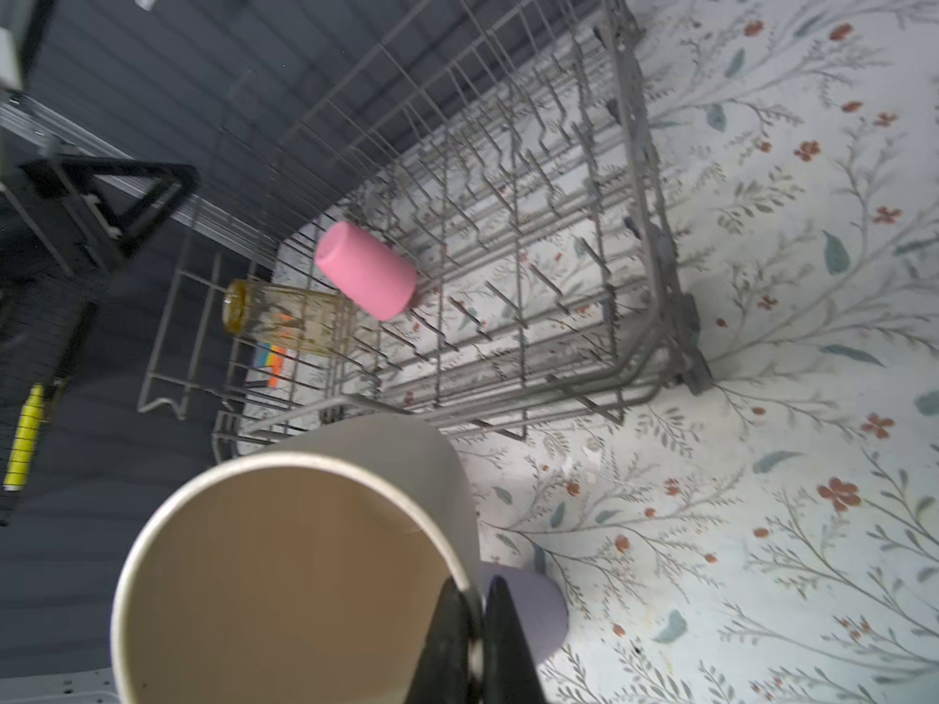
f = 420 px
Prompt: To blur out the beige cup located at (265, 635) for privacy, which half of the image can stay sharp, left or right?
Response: right

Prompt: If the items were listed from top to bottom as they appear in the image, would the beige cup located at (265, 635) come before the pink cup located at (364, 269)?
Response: no

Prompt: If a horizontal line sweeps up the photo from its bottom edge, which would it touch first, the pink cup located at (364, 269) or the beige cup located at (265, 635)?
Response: the beige cup

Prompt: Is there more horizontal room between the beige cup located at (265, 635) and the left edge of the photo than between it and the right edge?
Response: no

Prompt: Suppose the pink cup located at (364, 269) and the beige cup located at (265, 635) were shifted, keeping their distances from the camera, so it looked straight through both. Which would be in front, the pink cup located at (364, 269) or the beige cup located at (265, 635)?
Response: the beige cup

